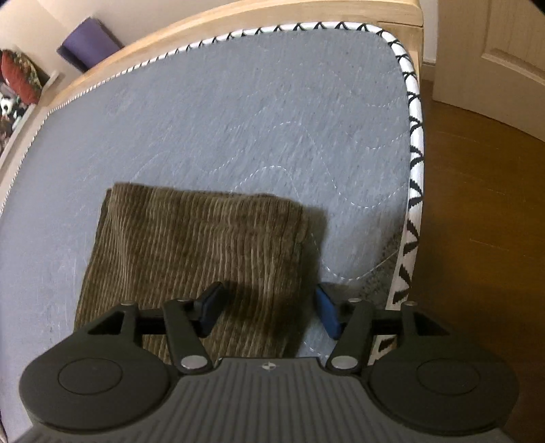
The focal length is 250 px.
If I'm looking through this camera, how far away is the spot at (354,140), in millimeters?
176
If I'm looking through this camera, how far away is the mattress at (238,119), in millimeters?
234
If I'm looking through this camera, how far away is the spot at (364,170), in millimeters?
165
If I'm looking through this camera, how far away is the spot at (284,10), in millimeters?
260
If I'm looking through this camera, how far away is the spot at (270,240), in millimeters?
137
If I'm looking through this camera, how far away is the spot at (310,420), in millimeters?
39
